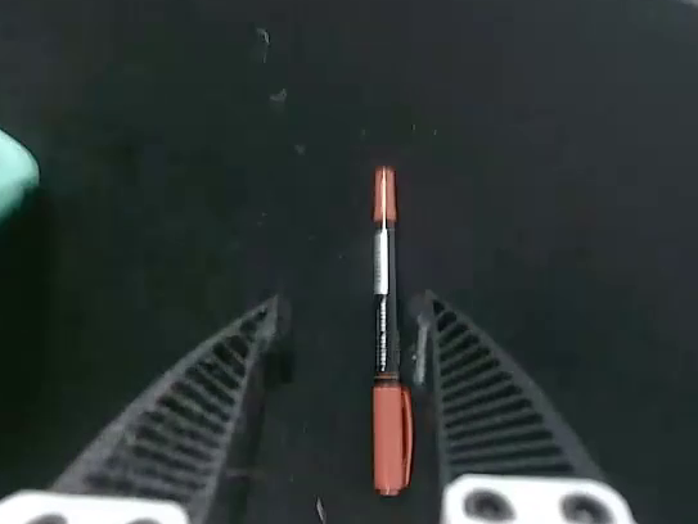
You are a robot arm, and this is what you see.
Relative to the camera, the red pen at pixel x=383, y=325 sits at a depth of 25.9 centimeters.
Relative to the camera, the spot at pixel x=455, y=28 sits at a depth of 32.3 centimeters.
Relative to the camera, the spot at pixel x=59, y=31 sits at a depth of 26.9 centimeters.
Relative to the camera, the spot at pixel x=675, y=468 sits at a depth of 27.1 centimeters.
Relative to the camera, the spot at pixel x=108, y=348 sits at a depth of 23.2 centimeters.
